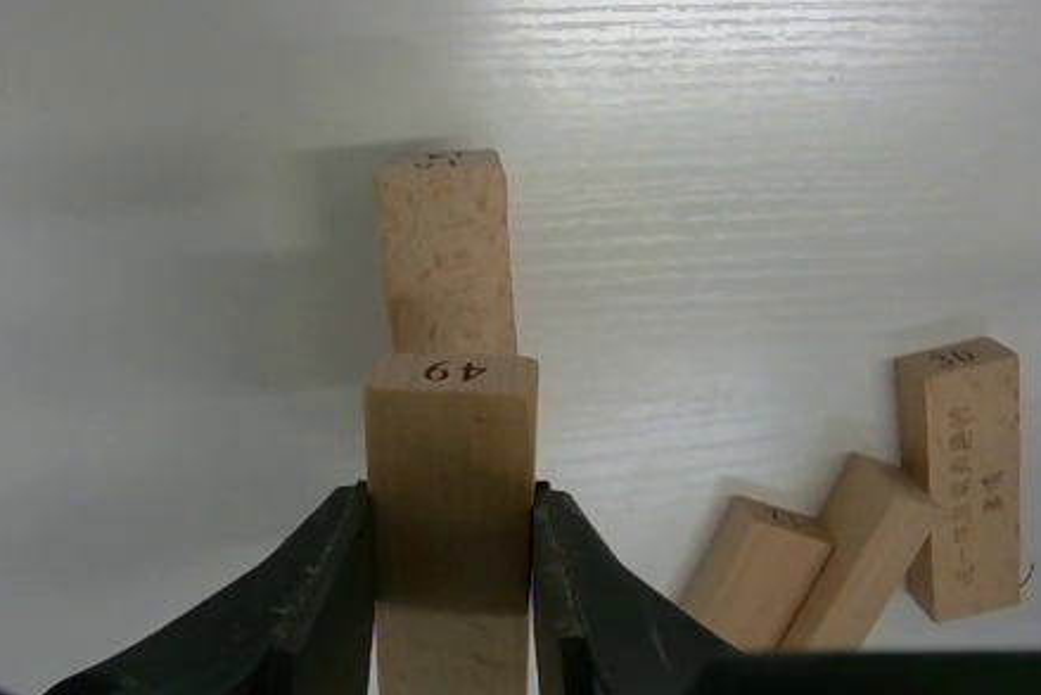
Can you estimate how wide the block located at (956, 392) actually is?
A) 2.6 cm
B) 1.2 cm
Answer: A
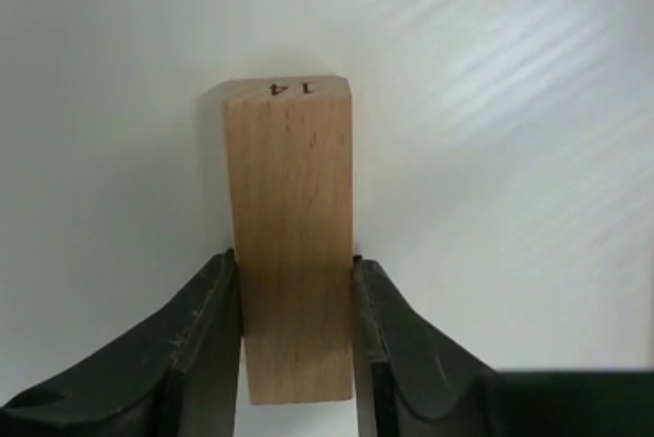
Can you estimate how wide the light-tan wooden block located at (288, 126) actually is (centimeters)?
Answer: 2.3 cm.
